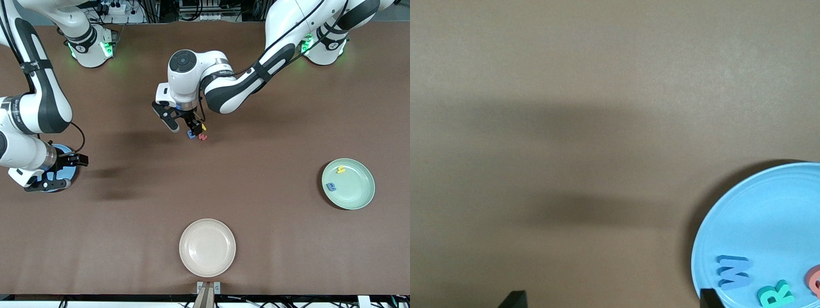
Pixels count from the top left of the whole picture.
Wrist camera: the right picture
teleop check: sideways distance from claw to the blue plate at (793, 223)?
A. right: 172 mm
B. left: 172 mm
A
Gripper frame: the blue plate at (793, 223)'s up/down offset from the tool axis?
up: 6 mm
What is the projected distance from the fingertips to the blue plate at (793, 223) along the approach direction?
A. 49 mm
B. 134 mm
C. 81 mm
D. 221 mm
B
